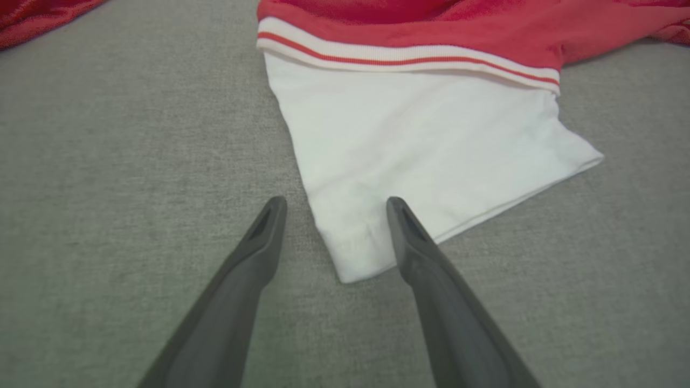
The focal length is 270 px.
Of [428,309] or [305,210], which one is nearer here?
[428,309]

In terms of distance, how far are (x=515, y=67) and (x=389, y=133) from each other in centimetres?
8.4

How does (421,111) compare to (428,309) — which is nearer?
(428,309)

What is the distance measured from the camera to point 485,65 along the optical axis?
14.0cm

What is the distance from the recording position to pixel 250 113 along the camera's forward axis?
0.433 ft

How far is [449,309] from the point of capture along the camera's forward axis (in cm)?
6.2

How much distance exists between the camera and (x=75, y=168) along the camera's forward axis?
0.378ft

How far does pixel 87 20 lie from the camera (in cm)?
18.2

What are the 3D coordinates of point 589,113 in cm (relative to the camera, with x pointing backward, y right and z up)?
(-14.3, 13.8, 4.1)

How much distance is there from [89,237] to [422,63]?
6.90 inches

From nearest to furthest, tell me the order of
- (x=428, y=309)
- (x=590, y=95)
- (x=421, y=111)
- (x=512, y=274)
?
1. (x=428, y=309)
2. (x=512, y=274)
3. (x=421, y=111)
4. (x=590, y=95)

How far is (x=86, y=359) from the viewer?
8.1 cm

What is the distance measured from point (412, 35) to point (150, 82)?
0.151 m

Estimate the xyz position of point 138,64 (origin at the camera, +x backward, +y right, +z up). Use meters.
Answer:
(-0.151, -0.122, 0.073)

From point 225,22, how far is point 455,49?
5.94 inches

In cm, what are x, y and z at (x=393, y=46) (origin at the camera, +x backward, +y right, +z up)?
(-15.0, 2.8, 8.1)

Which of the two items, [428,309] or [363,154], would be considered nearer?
[428,309]

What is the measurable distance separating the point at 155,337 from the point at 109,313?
0.020 meters

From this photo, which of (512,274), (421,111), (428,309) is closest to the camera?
(428,309)

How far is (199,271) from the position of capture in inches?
3.82

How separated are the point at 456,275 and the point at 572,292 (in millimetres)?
69

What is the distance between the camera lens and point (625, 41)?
16.9 cm

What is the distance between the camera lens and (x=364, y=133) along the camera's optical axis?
0.124 metres
